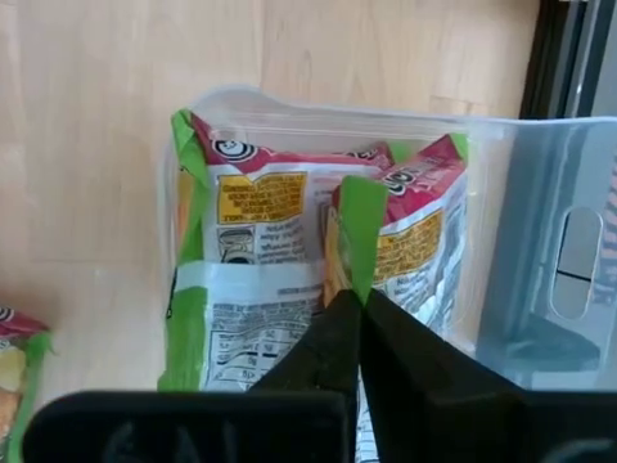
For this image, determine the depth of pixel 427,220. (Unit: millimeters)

It's about 116 mm away.

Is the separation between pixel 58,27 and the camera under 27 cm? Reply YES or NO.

YES

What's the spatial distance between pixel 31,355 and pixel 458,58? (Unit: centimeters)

I get 24.5 cm.

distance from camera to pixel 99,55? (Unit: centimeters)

That's 16.6 cm.

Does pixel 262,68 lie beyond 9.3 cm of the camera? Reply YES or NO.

YES

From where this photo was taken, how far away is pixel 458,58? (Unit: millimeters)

Around 224 mm.

